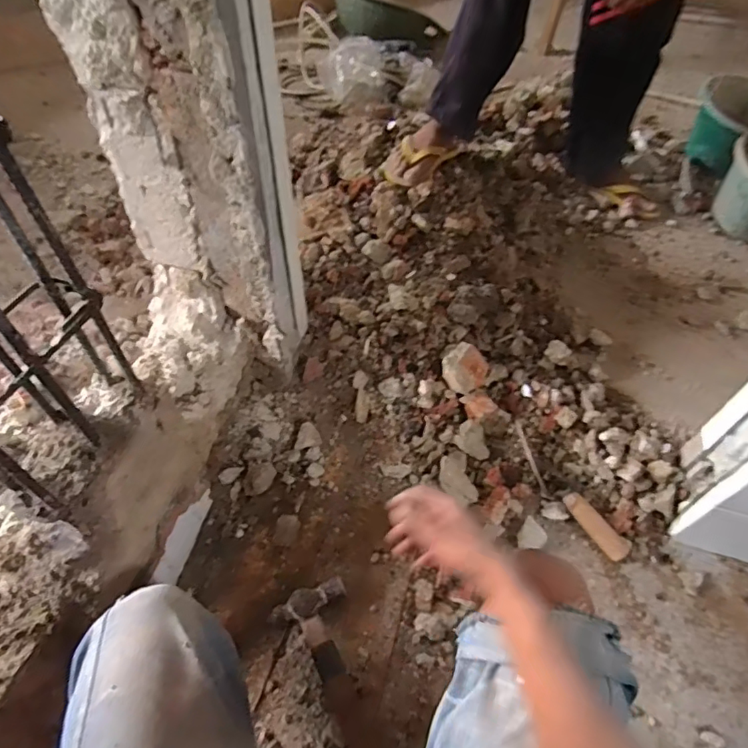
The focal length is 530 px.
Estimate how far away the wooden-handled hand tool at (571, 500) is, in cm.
91.0
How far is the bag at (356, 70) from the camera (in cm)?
167.5
